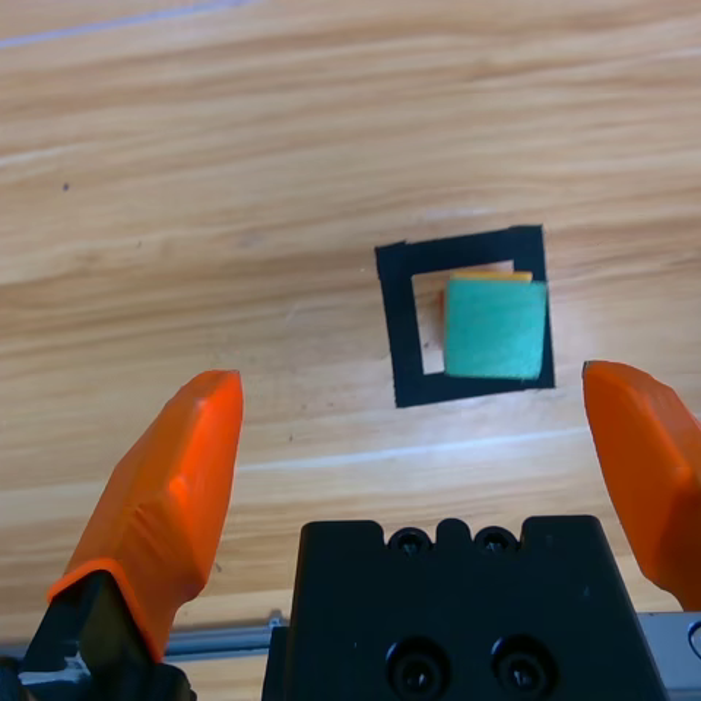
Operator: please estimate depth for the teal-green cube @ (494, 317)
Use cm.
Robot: The camera sees the teal-green cube @ (494, 317) at a depth of 27.7 cm.
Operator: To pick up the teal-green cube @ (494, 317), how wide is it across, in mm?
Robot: A grasp on the teal-green cube @ (494, 317) requires a jaw opening of about 47 mm.
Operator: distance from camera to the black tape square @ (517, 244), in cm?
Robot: The z-distance from the camera to the black tape square @ (517, 244) is 35.0 cm.
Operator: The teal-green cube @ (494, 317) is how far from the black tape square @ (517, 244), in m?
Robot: In the real scene, the black tape square @ (517, 244) and the teal-green cube @ (494, 317) are separated by 0.092 m, point to point.
